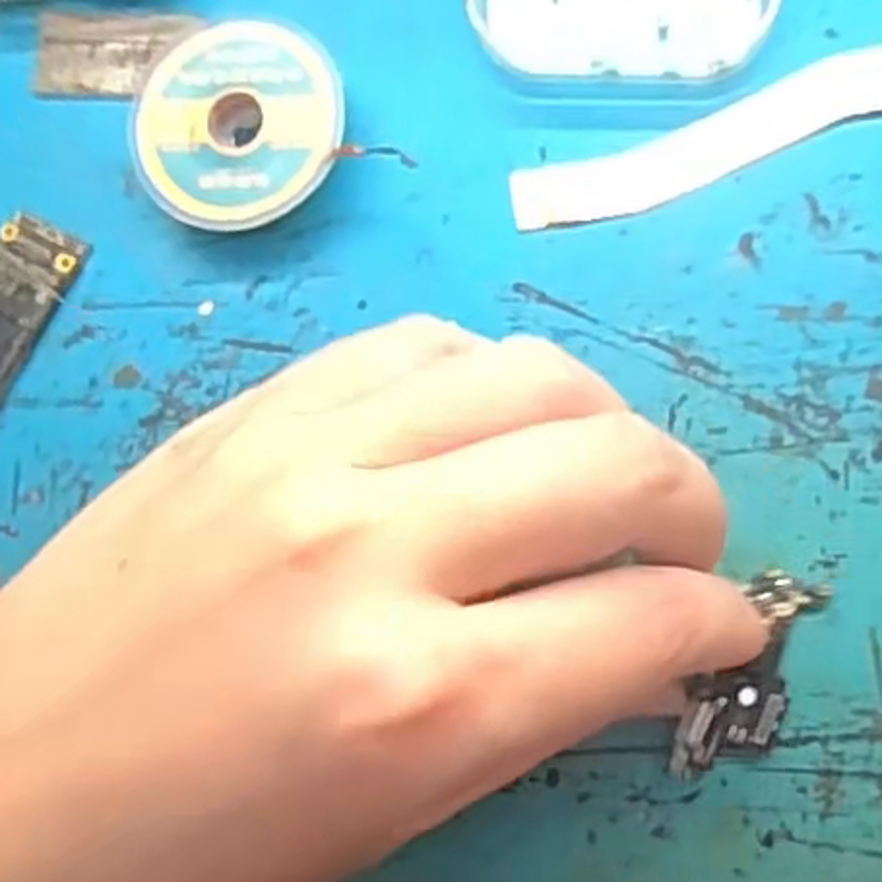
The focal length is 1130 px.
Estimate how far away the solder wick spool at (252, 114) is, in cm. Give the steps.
Edges: (132, 126), (345, 126)
Actual span ≈ 4.5 cm
Apparent span = 345 − 132 = 213 px
Distance from the camera = focal length × actual span ÷ apparent span = 1130 × 4.5 ÷ 213 = 23.9 cm
